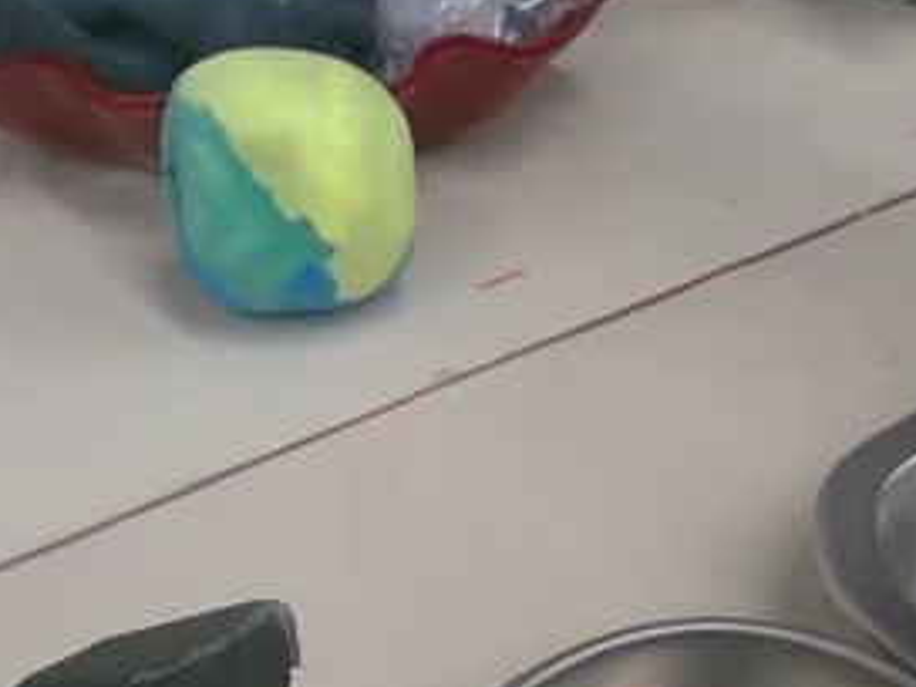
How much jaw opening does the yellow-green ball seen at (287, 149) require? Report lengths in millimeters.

Just about 62 millimeters.

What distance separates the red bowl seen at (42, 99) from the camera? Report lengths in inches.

Close to 14.8 inches.

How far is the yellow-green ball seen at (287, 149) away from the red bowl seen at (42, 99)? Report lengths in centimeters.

Roughly 10.8 centimeters.

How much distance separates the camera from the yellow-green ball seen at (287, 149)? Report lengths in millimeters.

Looks like 318 millimeters.

